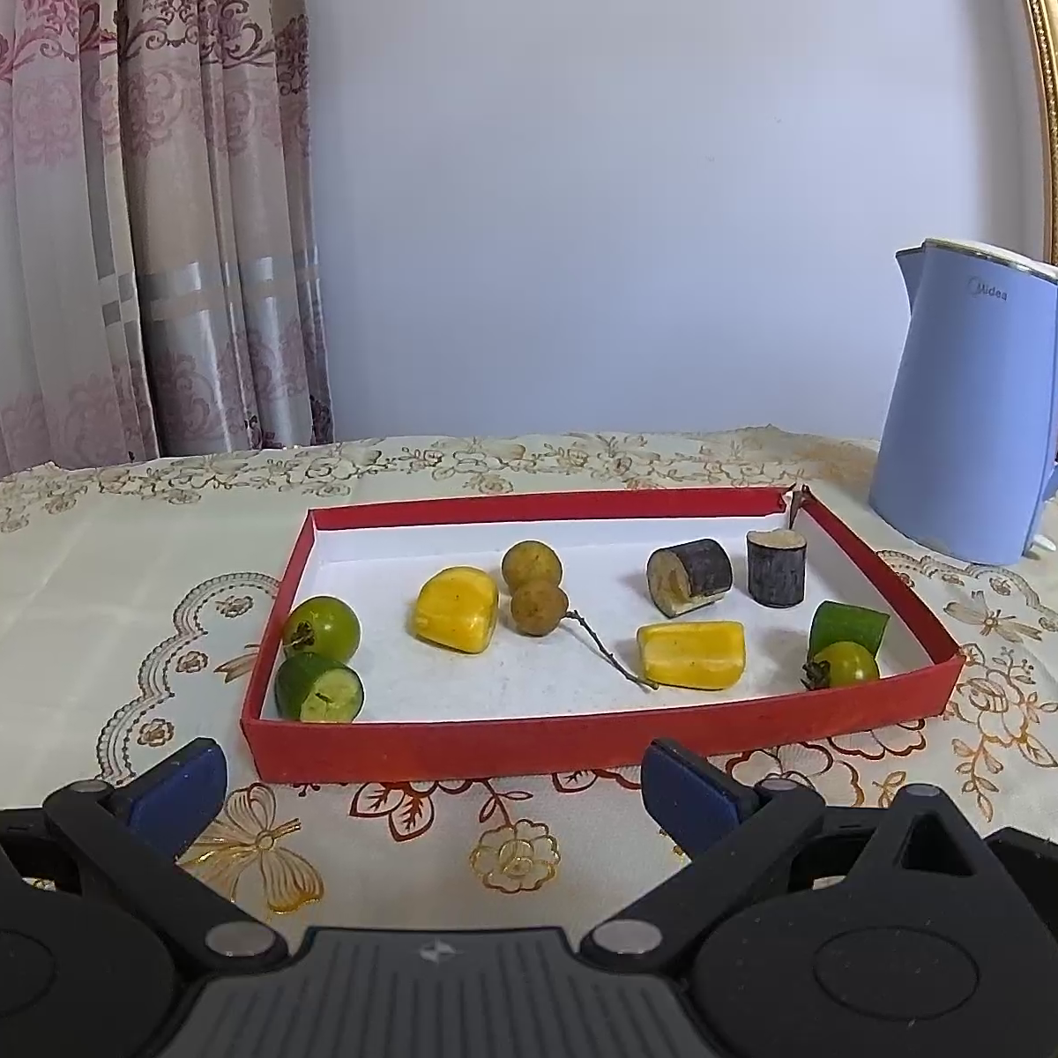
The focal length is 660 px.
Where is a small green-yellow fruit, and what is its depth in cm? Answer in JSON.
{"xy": [845, 664], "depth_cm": 23.8}
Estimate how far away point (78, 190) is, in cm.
62.7
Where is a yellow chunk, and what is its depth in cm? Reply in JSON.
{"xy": [457, 609], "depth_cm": 30.6}
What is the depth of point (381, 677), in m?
0.299
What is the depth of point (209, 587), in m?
0.380
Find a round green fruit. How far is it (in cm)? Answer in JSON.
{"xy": [324, 627], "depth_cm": 28.7}
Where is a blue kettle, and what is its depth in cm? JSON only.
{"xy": [971, 406], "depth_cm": 33.8}
